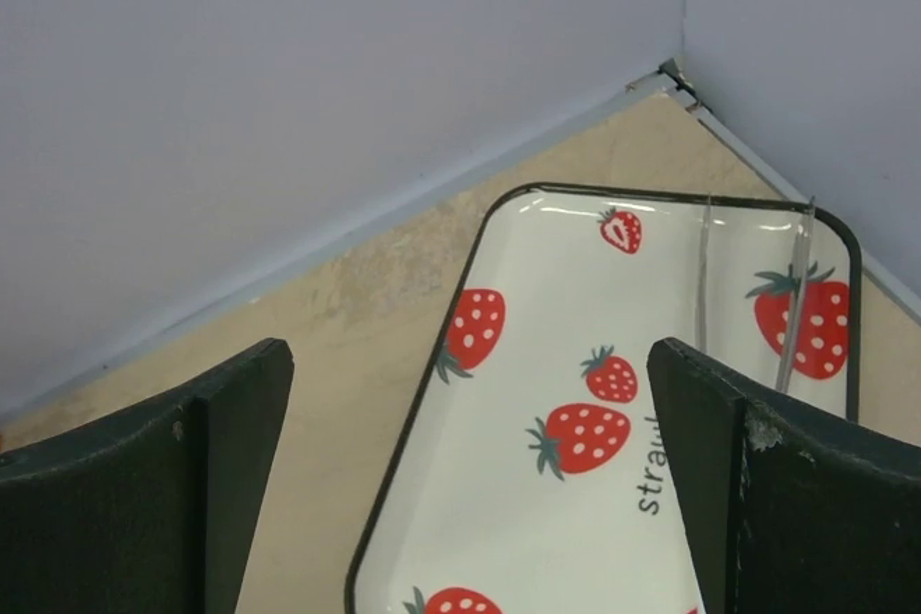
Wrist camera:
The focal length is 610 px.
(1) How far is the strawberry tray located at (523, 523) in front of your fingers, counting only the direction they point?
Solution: The strawberry tray located at (523, 523) is 3.5 cm ahead.
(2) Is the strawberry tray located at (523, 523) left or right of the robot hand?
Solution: Right, as far as I can tell.
